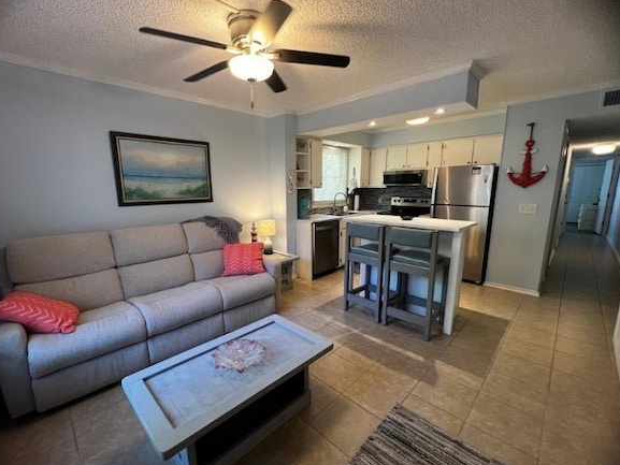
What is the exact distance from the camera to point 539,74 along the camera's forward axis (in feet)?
8.62

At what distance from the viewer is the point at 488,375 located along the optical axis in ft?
6.72

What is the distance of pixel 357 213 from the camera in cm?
497

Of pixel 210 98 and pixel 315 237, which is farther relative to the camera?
pixel 315 237

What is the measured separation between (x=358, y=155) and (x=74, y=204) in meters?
4.33

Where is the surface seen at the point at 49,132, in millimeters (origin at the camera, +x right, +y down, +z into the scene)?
(-2214, -848, 2247)

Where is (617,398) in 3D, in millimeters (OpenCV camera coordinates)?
(2010, 1095, 1833)

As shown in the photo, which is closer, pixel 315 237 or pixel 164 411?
pixel 164 411

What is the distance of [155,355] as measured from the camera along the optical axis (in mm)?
2028

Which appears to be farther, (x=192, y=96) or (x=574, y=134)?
(x=574, y=134)

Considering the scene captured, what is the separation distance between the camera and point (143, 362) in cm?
198

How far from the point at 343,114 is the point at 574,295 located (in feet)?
12.2

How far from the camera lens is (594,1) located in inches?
63.5

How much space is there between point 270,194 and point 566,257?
585 centimetres

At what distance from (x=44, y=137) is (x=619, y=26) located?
4.28m

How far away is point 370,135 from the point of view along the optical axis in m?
5.32

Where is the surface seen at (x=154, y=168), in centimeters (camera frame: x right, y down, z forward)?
(-168, -69, 286)

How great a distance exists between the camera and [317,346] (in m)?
1.69

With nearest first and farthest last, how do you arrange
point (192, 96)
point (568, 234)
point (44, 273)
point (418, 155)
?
point (44, 273)
point (192, 96)
point (418, 155)
point (568, 234)

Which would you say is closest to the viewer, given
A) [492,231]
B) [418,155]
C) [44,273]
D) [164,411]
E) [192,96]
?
[164,411]

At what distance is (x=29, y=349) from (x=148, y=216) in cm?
161

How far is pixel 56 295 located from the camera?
2.00 m

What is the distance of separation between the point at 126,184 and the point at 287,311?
2.14m
